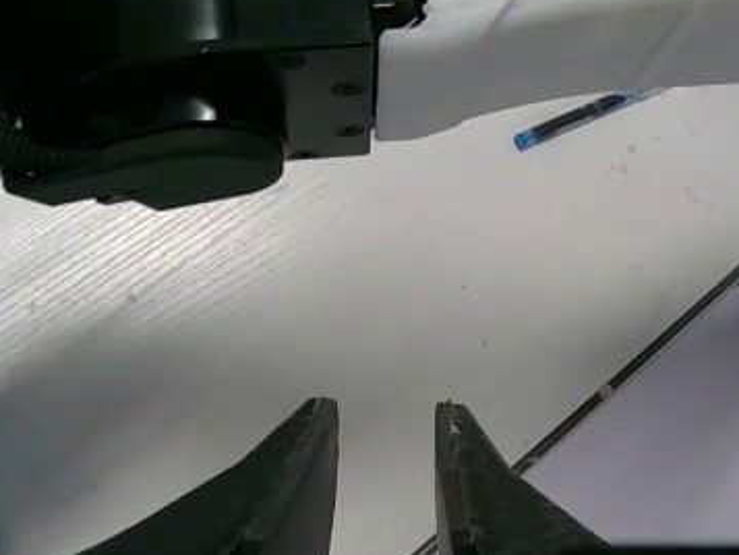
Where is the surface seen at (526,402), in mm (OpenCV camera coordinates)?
(95, 75, 480)

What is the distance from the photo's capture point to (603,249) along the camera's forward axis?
1.689 feet

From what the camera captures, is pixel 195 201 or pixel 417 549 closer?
pixel 195 201

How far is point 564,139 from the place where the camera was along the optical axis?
20.64 inches

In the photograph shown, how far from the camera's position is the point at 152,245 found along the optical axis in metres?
0.45

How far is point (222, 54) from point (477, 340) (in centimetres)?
35.3

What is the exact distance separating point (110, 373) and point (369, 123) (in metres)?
0.29

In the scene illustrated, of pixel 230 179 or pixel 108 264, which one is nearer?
pixel 230 179

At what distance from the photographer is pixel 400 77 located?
0.532ft

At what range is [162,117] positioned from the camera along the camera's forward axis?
0.16 m

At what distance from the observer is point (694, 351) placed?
1.685 feet

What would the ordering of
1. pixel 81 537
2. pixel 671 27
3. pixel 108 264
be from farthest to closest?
pixel 108 264 > pixel 81 537 > pixel 671 27

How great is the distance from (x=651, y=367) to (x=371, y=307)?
0.605 ft

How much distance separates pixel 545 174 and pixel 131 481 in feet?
1.00

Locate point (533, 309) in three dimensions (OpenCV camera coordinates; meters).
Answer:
(0.101, 0.020, 0.493)

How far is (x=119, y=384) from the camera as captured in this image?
42.6 cm

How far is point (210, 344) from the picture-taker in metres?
0.44

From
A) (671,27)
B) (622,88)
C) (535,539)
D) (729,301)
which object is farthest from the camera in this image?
(729,301)

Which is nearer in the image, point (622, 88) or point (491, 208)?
point (622, 88)

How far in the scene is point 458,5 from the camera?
5.96 inches

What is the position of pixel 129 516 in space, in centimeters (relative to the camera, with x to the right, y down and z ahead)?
(-12.2, 12.2, 41.3)

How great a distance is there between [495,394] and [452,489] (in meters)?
0.38

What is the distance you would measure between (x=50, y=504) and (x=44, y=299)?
0.341 ft
